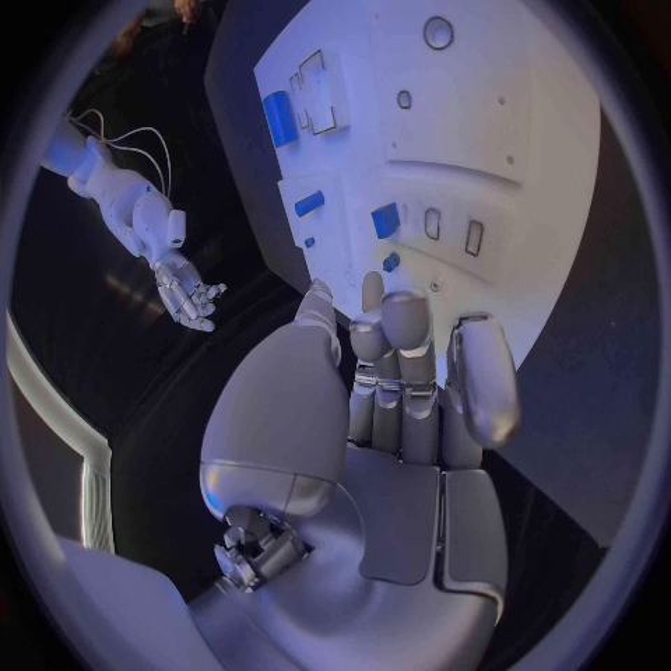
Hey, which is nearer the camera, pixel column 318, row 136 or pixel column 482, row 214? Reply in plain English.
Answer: The nearer one is pixel column 482, row 214.
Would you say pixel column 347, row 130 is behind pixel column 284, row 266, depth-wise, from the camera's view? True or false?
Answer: False.
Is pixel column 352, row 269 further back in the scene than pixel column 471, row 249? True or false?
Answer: True.
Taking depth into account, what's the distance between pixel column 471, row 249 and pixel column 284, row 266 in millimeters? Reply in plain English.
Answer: I'd say 430 mm.
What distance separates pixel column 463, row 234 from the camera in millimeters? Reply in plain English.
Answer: About 120 mm.
